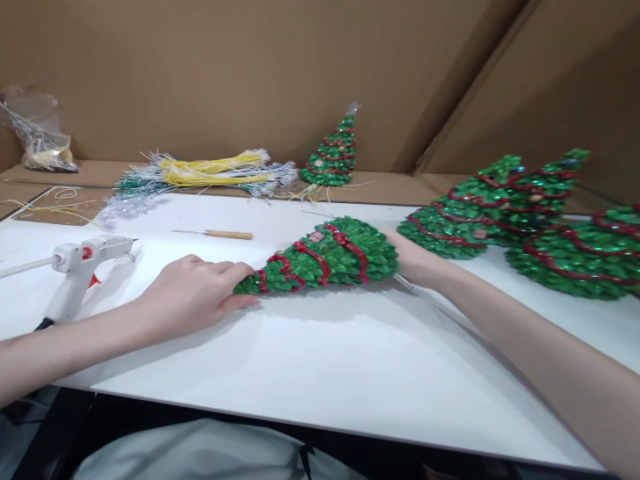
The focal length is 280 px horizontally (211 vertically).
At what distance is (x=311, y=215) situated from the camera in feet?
1.676

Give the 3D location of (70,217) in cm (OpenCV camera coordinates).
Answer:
(-39.4, -4.1, 34.1)

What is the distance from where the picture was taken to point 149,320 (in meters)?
0.207

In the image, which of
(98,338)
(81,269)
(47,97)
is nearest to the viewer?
(98,338)

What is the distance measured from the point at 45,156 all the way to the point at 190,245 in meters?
0.463

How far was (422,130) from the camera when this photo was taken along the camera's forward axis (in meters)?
0.657

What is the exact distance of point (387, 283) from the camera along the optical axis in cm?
41.7

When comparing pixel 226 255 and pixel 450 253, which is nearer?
pixel 226 255

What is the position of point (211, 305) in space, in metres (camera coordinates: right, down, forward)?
(-0.091, 0.080, 0.241)

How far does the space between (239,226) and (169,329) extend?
25.1cm

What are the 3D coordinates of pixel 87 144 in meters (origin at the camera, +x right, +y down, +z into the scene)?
(-0.514, -0.294, 0.476)

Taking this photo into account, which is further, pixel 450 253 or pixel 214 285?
pixel 450 253

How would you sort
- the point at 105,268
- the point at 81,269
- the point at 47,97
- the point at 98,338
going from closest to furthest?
the point at 98,338 → the point at 81,269 → the point at 105,268 → the point at 47,97

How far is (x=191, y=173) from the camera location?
18.58 inches

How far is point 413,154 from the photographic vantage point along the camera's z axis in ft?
2.297

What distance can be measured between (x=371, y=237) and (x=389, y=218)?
0.229 meters

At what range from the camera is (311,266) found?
318mm

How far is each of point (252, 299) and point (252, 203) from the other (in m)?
0.276

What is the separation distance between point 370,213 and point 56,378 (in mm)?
515

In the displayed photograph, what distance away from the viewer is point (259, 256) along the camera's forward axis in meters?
0.388

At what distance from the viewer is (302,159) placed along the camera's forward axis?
2.121ft

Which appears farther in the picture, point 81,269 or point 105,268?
point 105,268

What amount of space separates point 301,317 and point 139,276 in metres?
0.200
